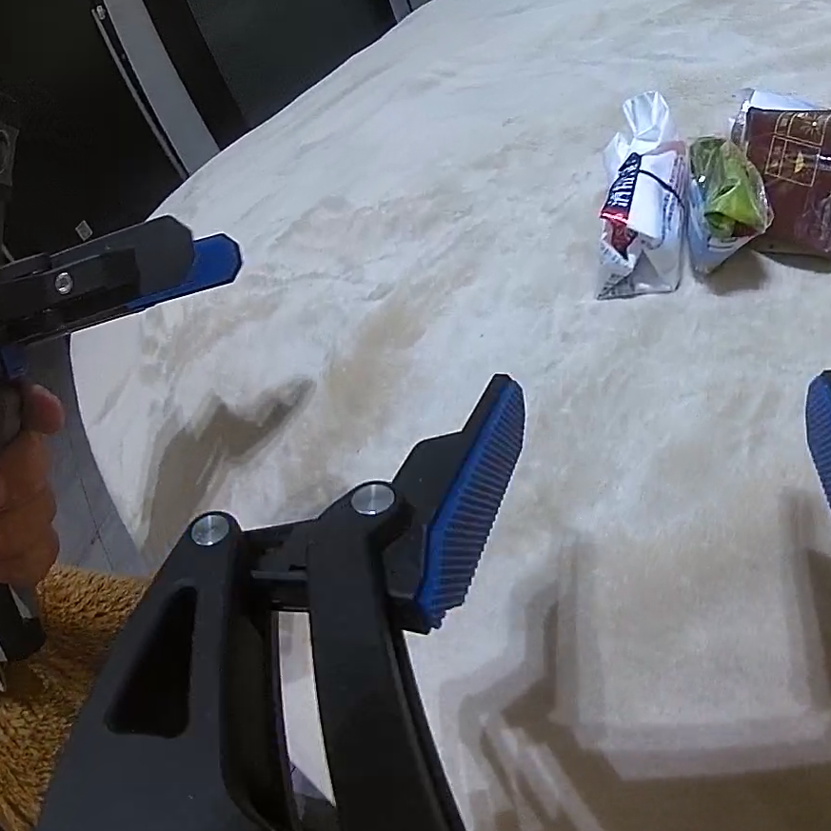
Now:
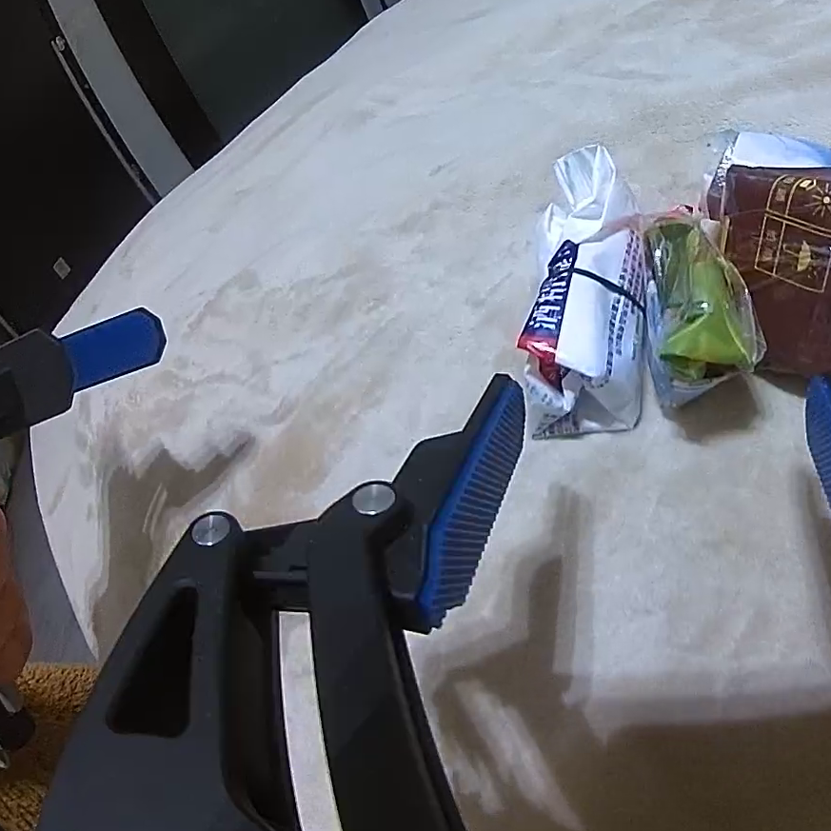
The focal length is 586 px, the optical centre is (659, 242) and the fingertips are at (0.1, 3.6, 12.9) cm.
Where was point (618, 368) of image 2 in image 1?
[668, 238]
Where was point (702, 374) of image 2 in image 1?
[731, 231]
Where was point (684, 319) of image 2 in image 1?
[720, 190]
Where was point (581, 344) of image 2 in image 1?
[645, 217]
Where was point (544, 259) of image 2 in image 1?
[615, 166]
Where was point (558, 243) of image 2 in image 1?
[626, 155]
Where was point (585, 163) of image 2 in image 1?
[646, 103]
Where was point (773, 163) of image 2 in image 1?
[779, 108]
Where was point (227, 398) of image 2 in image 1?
[323, 287]
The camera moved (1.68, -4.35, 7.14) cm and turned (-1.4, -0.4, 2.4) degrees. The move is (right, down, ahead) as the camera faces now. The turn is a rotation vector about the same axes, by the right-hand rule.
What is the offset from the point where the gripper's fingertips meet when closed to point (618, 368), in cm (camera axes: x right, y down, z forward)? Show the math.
In image 1: (668, 238)
Lens distortion: small
With the camera's turn undone = (668, 238) rotated by (1.4, 0.4, -2.4) degrees = (672, 223)
Shift in y = 223 − 368 = -145 px
Pixels from centre = 223 − 242 = -19 px
Depth = (focal length × move down − pixels from centre × move ahead) / shift = (586 × (-4.35) − (-19) × 7.14) / (-145) = (-2549.1 − (-135.66)) / (-145) = -2413.44 / (-145) = 16.6 cm
Right of the camera = (x − centre x) × depth / focal length = (618 − 659) × 16.6 / 586 = -1.2 cm
Down from the camera = (y − centre y) × depth / focal length = (368 − 242) × 16.6 / 586 = 3.6 cm
Offset = (right, down, depth) − fingertips = (-1.2, 3.6, 16.6) − (0.1, 3.6, 12.9) = (-1.3, 0.0, 3.7) cm
Would the fingertips close on that exact spot? no
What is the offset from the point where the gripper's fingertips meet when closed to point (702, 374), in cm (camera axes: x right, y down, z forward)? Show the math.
In image 1: (731, 231)
Lens distortion: small
With the camera's turn undone = (731, 231) rotated by (1.4, 0.4, -2.4) degrees = (734, 214)
Shift in y = 214 − 374 = -160 px
Pixels from centre = 214 − 242 = -28 px
Depth = (focal length × move down − pixels from centre × move ahead) / shift = (586 × (-4.35) − (-28) × 7.14) / (-160) = (-2549.1 − (-199.92)) / (-160) = -2349.18 / (-160) = 14.7 cm
Right of the camera = (x − centre x) × depth / focal length = (702 − 659) × 14.7 / 586 = 1.1 cm
Down from the camera = (y − centre y) × depth / focal length = (374 − 242) × 14.7 / 586 = 3.3 cm
Offset = (right, down, depth) − fingertips = (1.1, 3.3, 14.7) − (0.1, 3.6, 12.9) = (1.0, -0.3, 1.8) cm
Would the fingertips close on that exact spot? no
